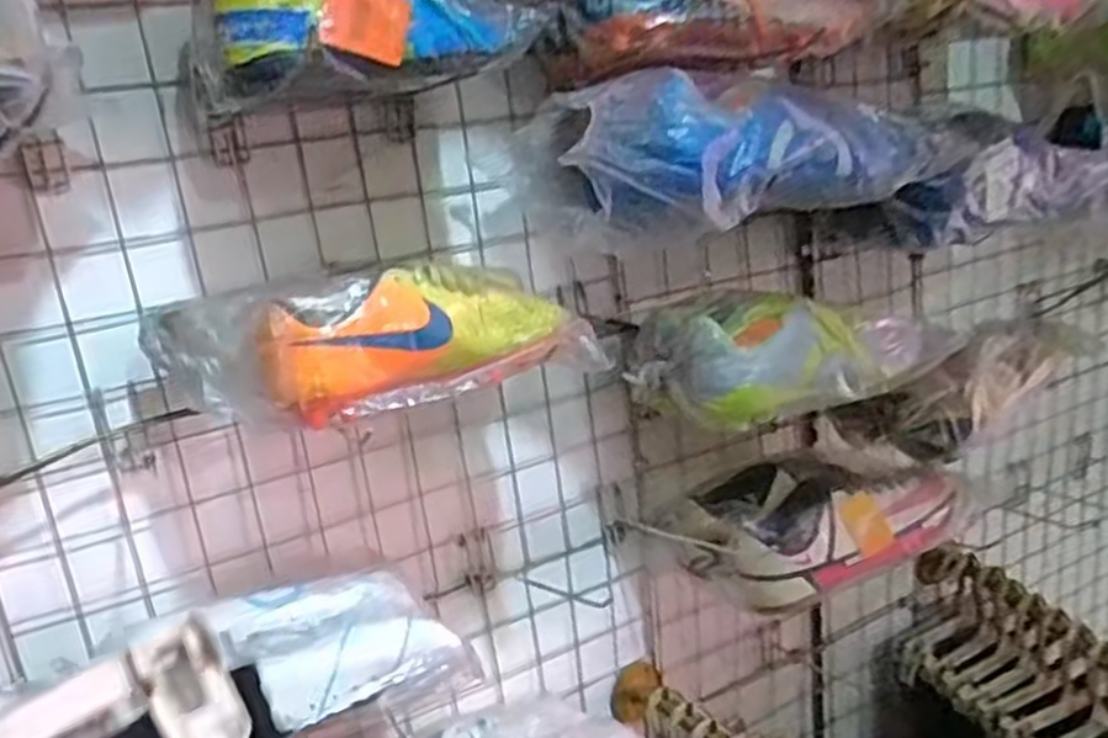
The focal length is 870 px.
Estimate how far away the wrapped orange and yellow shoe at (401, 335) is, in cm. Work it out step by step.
Edges: (162, 377), (573, 311)
True size parallel to the image plane ≈ 29.1 cm
Size in pixels = √((573 − 162)² + (377 − 311)²) = 416 px
Distance from the camera = focal length × true size / size in pixels = 870 × 29.1 / 416 = 60.9 cm
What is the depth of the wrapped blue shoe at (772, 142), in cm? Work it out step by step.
Edges: (524, 167), (965, 139)
True size parallel to the image plane ≈ 34.8 cm
Size in pixels = √((965 − 524)² + (167 − 139)²) = 442 px
Distance from the camera = focal length × true size / size in pixels = 870 × 34.8 / 442 = 68.5 cm
